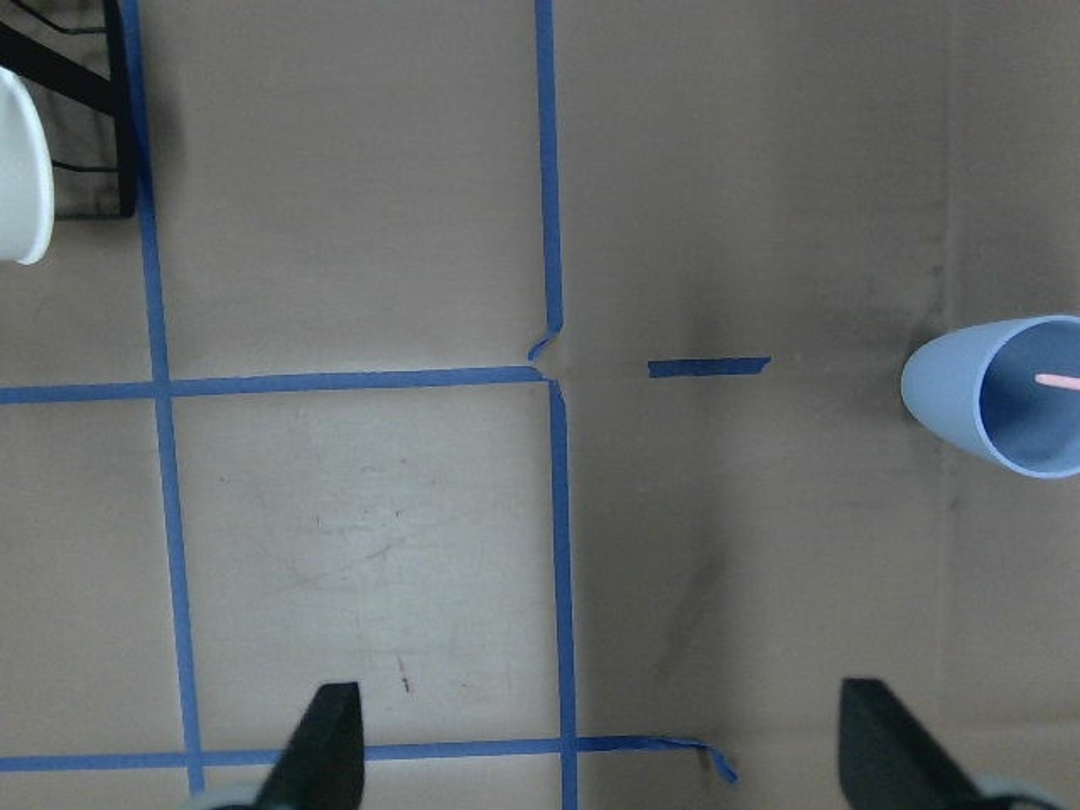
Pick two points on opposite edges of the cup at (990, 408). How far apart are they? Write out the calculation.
Actual size: about 6.9 cm
Endpoints: (990, 324), (990, 459)
Apparent size = 459 - 324 = 135 px
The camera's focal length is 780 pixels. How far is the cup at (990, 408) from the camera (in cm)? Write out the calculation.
Depth = focal length * actual size / apparent size = 780 * 6.9 / 135 = 39.9 cm
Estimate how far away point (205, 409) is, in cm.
47.5
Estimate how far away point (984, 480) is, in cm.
48.5
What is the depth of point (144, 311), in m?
0.468
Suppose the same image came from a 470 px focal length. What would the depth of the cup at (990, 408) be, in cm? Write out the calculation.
Depth = focal length * actual size / apparent size = 470 * 6.9 / 135 = 24.0 cm
